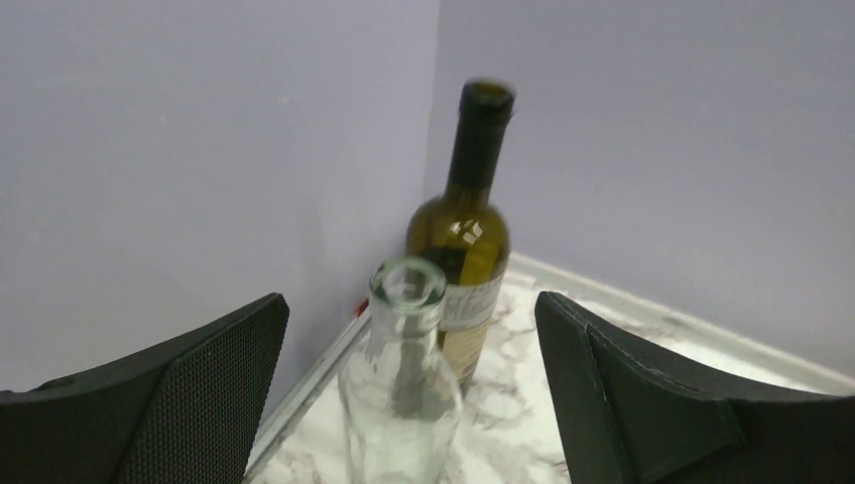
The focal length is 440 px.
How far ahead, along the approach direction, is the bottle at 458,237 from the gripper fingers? The bottle at 458,237 is 10.0cm ahead.
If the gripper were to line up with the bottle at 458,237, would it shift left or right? right
